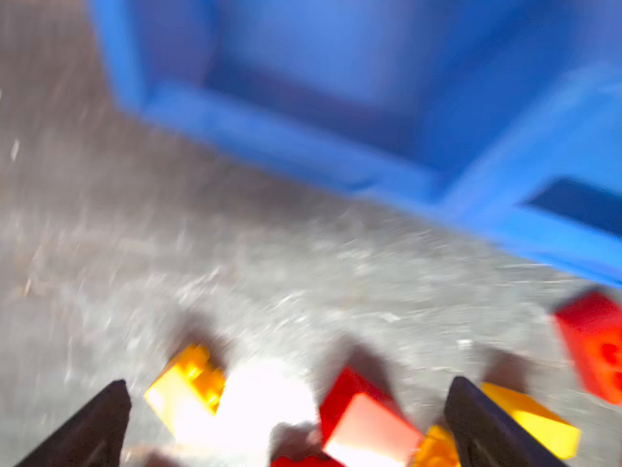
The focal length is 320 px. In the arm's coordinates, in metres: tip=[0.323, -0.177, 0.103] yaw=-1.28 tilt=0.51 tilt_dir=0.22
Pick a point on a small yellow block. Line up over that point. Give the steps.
Small yellow block: pixel (184, 393)
Where the gripper would land: (278, 313)
Offset right in the picture ≈ -0.047 m
Offset up in the picture ≈ -0.030 m
Picture right, in the arm's axes = (cos(yaw), sin(yaw)) = (cos(-1.28), sin(-1.28)) = (0.287, -0.958)
Picture up, in the arm's axes = (-sin(yaw), cos(yaw)) = (0.958, 0.287)
Move = offset right × picture right + offset up × picture up = -0.047 × (0.287, -0.958) + (-0.030) × (0.958, 0.287) = (-0.042, 0.036) m
Goal = tip + move = (0.323, -0.177) + (-0.042, 0.036) = (0.281, -0.141) m
Length of the move = √((-0.042)² + 0.036²) = 0.055 m
Lined up already (within 0.02 m)? 0.055 ≥ 0.02, so no
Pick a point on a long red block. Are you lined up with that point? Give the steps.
Long red block: pixel (612, 354)
Where the gripper would land: (278, 313)
Offset right in the picture ≈ 0.184 m
Offset up in the picture ≈ -0.020 m
Picture right, in the arm's axes = (cos(yaw), sin(yaw)) = (cos(-1.28), sin(-1.28)) = (0.287, -0.958)
Picture up, in the arm's axes = (-sin(yaw), cos(yaw)) = (0.958, 0.287)
Move = offset right × picture right + offset up × picture up = 0.184 × (0.287, -0.958) + (-0.020) × (0.958, 0.287) = (0.034, -0.182) m
Goal = tip + move = (0.323, -0.177) + (0.034, -0.182) = (0.357, -0.359) m
Length of the move = √(0.034² + (-0.182)²) = 0.185 m
Lined up (within 0.02 m)? 0.185 ≥ 0.02, so no
